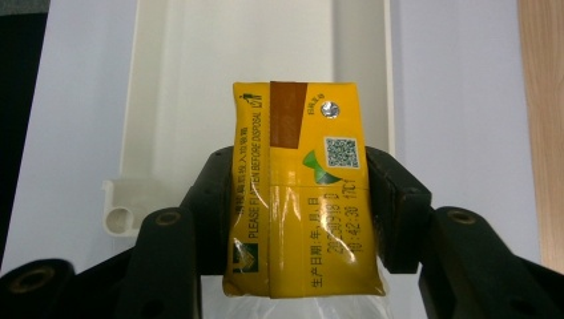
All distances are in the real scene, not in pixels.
the spot at pixel <486, 212> → the spot at pixel <442, 61> length: 7 inches.
depth excess of the spot at pixel <503, 48> over the spot at pixel <105, 255>: 3 inches.
the spot at pixel <293, 267> distance to camera: 3 inches.
depth gap the spot at pixel <442, 61> vs the spot at pixel <311, 213>: 9 inches.
the spot at pixel <221, 306> z-depth: 10 inches.
depth reading for the spot at pixel <486, 212>: 11 inches.
